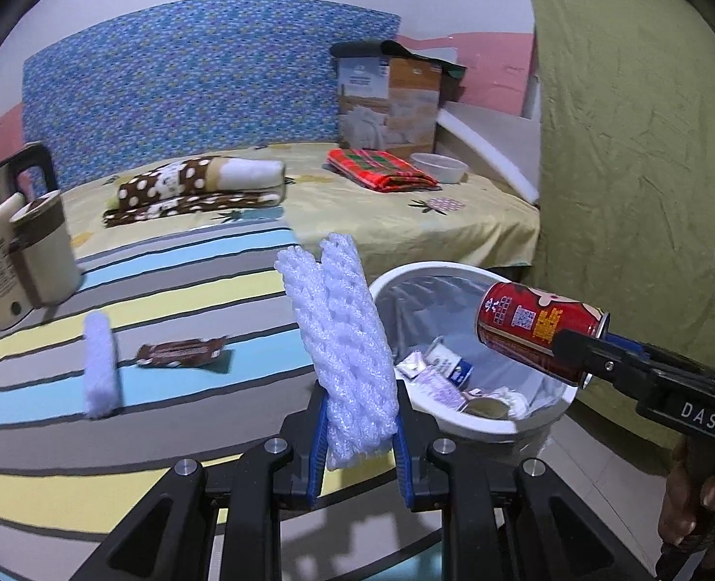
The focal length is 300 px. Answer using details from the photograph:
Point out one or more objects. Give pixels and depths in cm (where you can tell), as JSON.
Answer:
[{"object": "dotted blanket roll", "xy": [200, 193], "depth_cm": 65.4}, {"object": "brown snack wrapper", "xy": [180, 353], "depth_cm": 21.2}, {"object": "green curtain", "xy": [647, 164]}, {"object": "yellow sheet", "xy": [413, 213], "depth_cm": 72.6}, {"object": "white foam net sleeve", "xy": [341, 339]}, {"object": "white trash bin", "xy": [467, 425], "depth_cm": 18.8}]

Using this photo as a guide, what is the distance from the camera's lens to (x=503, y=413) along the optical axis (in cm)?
25.3

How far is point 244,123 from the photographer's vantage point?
117.2 cm

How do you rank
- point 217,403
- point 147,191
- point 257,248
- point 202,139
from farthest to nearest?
1. point 202,139
2. point 147,191
3. point 257,248
4. point 217,403

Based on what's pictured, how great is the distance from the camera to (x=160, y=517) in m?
0.04

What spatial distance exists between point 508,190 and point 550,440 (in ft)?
2.89

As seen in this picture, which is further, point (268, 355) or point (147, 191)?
point (147, 191)

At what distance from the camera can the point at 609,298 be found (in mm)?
709

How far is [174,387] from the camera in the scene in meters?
0.19

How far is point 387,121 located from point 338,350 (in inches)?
47.17

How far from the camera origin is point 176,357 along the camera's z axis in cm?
21.0

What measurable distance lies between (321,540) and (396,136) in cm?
129.8

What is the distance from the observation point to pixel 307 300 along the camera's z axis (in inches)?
4.96

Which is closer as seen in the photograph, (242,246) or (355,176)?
(242,246)

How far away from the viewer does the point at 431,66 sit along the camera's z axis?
0.97 metres

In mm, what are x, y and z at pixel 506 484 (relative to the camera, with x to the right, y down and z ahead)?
(38, 49, 58)

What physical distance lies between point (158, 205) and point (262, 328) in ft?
2.01

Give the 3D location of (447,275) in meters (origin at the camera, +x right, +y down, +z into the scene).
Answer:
(0.115, -0.021, 0.375)
